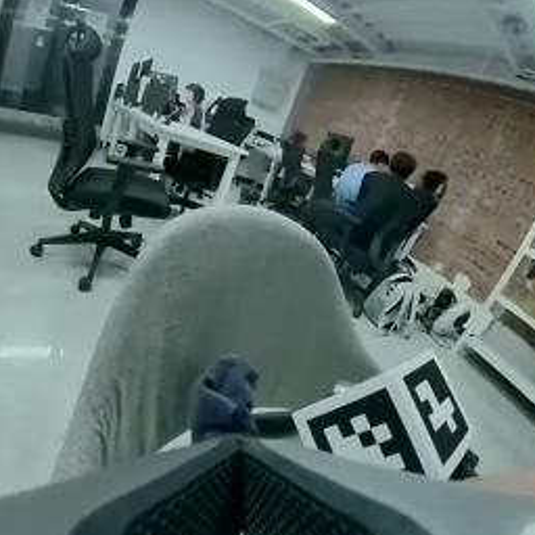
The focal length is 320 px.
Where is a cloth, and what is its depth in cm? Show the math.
Position in the image: (226, 396)
Endpoints: (197, 399), (251, 399)
Apparent size = 251 - 197 = 54 px
True size ≈ 4.7 cm
Distance from the camera = focal length × true size / apparent size = 320 × 4.7 / 54 = 27.9 cm
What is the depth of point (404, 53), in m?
3.325
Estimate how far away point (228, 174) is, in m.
2.066
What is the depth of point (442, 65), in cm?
286.3
